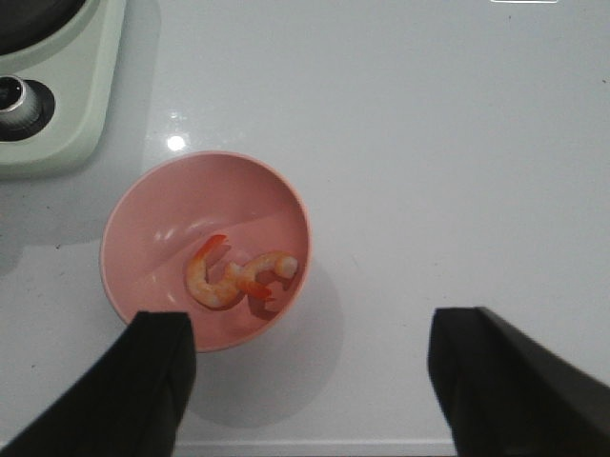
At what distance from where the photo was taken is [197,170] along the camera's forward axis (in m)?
0.336

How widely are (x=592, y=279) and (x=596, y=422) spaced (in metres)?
0.337

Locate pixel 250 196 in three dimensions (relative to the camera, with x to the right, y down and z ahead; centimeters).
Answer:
(-3.9, -1.6, 34.9)

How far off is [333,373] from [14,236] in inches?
10.43

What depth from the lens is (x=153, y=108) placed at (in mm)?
412

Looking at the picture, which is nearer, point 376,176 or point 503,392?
point 503,392

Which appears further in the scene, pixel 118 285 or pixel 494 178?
pixel 494 178

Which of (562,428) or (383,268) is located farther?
(383,268)

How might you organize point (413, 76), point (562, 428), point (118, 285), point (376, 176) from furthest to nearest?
point (413, 76) > point (376, 176) > point (118, 285) > point (562, 428)

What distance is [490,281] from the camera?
0.356 metres

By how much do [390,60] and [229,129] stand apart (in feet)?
0.532

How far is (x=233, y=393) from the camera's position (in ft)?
1.072

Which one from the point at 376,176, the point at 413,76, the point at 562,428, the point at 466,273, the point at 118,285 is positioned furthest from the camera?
the point at 413,76

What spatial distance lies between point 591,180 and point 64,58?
16.81 inches

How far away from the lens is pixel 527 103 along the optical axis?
16.41 inches

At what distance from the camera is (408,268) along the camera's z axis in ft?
1.179

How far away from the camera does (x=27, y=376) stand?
330 millimetres

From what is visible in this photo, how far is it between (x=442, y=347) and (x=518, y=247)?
0.295m

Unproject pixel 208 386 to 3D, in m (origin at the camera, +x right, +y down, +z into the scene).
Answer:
(-0.065, 0.118, 0.329)

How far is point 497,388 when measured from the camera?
87 millimetres

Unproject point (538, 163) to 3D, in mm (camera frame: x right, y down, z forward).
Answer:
(197, -45, 394)

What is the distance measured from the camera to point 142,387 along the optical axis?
0.275 feet

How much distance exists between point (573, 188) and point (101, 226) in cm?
38.0
